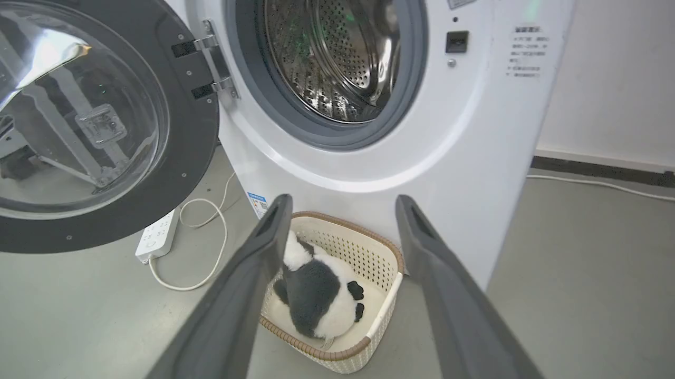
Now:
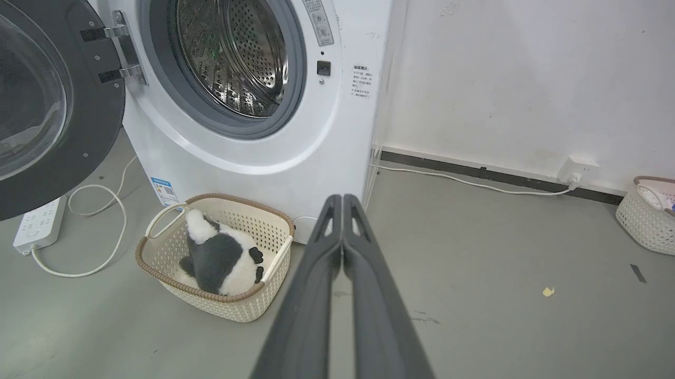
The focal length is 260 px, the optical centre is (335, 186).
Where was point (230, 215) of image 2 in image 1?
[325, 236]
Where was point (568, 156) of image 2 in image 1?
out of view
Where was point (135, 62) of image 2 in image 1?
[226, 74]
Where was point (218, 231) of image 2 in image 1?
[312, 257]
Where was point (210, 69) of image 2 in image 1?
[301, 75]
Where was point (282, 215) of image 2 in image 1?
[386, 241]
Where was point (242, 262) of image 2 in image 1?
[340, 300]
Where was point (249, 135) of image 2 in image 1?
[346, 146]
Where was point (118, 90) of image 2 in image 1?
[212, 105]
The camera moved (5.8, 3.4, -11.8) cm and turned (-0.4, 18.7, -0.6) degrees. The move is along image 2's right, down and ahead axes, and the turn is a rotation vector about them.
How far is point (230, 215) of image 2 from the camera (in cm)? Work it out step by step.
Match in image 1: (325, 236)
Lens distortion: small
Without the rotation = (325, 236) rotated by (0.4, -18.7, 0.6) degrees = (235, 237)
Shift in y = 237 − 215 = 22 px
Pixels from centre = 237 − 186 = 51 px
Depth = (focal length × move down − pixels from centre × move ahead) ÷ shift = (260 × 3.4 − 51 × (-11.8)) ÷ 22 = (884 − (-601.8)) ÷ 22 = 1485.8 ÷ 22 = 67.5 cm
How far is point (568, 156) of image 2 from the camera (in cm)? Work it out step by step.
Match in image 1: out of view, so can't triangulate
Estimated depth ≈ 87.1 cm
